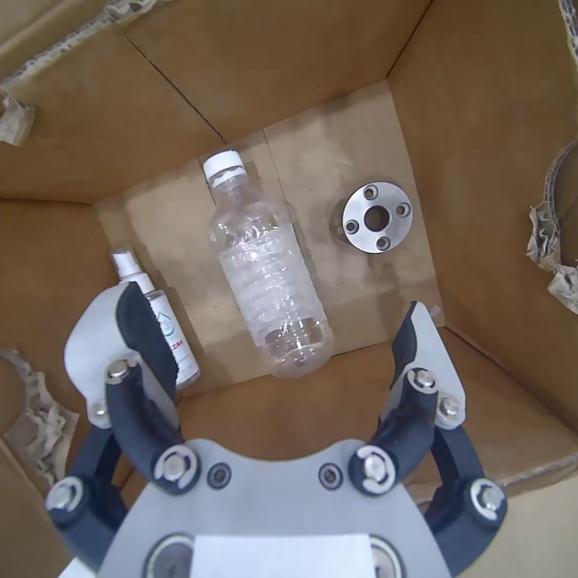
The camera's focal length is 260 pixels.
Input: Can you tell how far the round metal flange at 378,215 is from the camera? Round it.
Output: about 0.23 metres
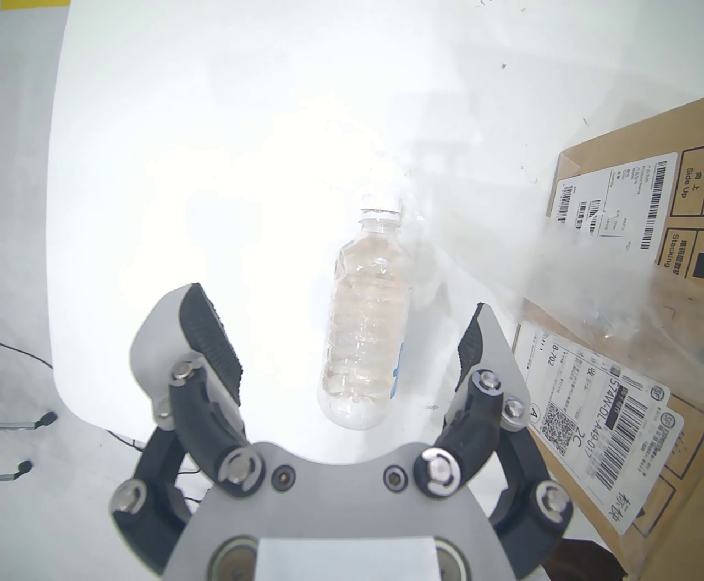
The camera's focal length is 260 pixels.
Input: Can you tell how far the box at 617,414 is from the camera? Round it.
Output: about 0.13 metres
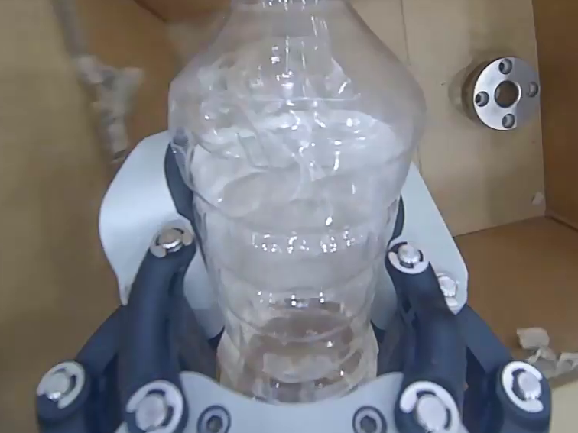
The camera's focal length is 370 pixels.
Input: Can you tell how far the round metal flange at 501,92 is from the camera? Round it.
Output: about 0.27 metres
